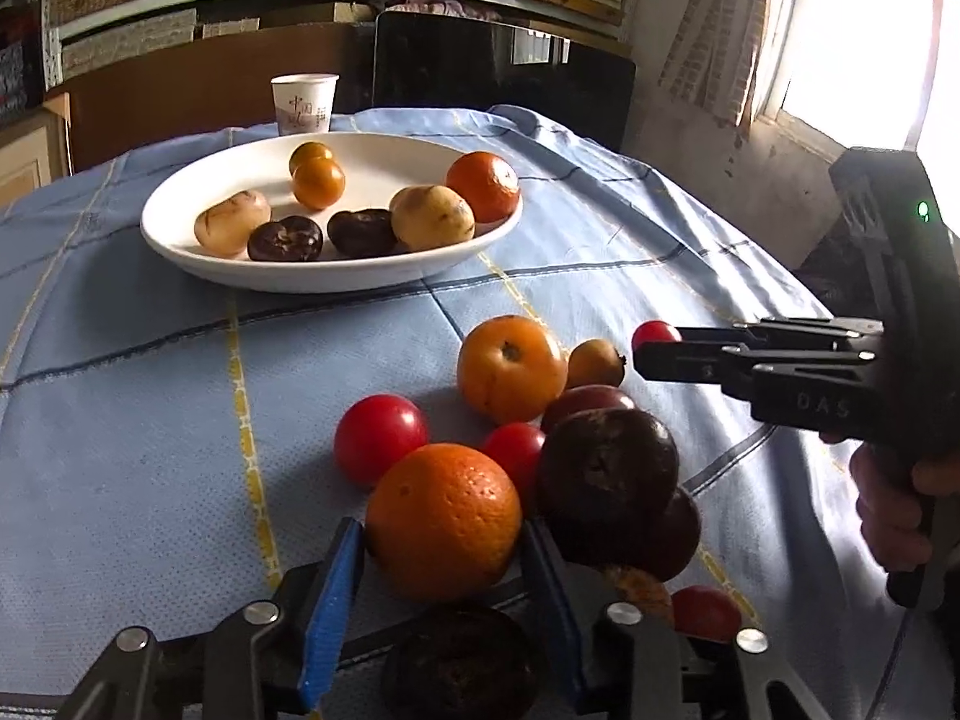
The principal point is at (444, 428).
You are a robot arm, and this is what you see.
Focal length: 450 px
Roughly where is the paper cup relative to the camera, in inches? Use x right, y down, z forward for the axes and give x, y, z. -5.5, -12.7, 13.9
